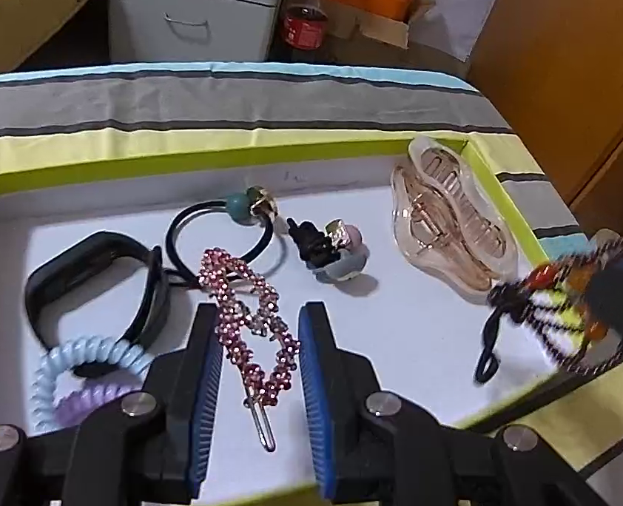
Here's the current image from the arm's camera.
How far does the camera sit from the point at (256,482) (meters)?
0.162
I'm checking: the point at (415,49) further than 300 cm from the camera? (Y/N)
N.
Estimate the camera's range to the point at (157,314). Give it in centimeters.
17.4
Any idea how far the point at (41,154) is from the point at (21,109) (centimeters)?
4.6
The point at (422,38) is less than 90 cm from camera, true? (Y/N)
N.
